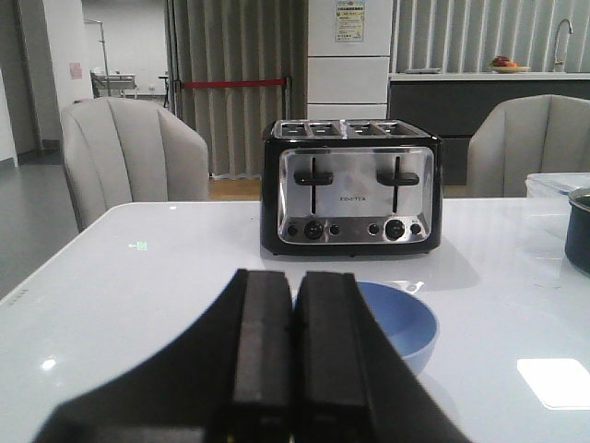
I want the depth gap: how far behind the blue bowl at (400, 323) is the spot at pixel (525, 161), in m? Use a full sentence.
Depth-wise, the spot at pixel (525, 161) exceeds the blue bowl at (400, 323) by 1.200 m.
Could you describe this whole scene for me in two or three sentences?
A black and silver toaster stands on a white table, with a blue bowl in front of it and the dark, blurry jaws of a gripper reaching in from the bottom edge. Pale, high-backed chairs sit around the far side of the table. Behind them are cabinets and a dark counter holding a plate of what looks like fruit.
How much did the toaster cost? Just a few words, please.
Can't tell from the photo.
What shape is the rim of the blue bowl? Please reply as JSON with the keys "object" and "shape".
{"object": "blue bowl", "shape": "round"}
